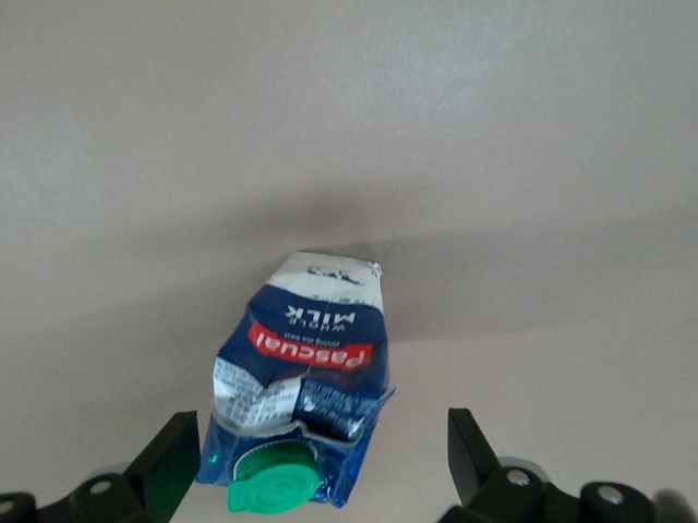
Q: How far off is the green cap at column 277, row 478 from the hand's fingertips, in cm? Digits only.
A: 3.4
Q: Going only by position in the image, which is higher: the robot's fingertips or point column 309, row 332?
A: point column 309, row 332
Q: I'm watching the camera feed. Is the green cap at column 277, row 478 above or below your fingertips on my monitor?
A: below
